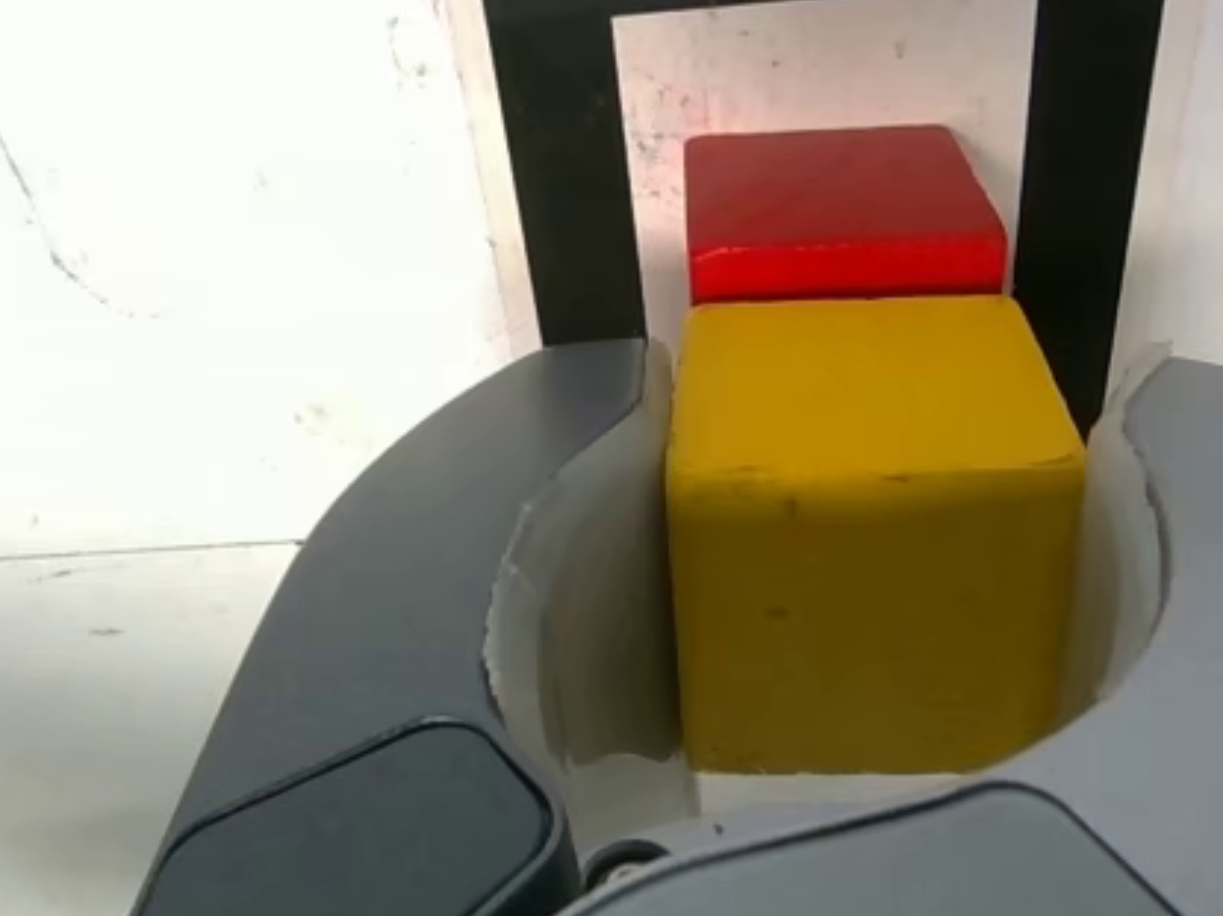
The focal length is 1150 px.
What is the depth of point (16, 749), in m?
0.260
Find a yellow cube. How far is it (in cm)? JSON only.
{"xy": [867, 522], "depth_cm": 10.6}
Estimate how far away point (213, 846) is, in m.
0.069
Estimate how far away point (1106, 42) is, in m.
0.168
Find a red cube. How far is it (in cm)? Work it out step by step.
Position in the image: (844, 210)
Opposite edges: (688, 219), (994, 207)
Size in pixels = √((994 - 688)² + (219 - 207)²) = 306 px
Physical size ≈ 3.9 cm
Distance from the camera = focal length · physical size / size in pixels = 1150 · 3.9 / 306 = 14.7 cm
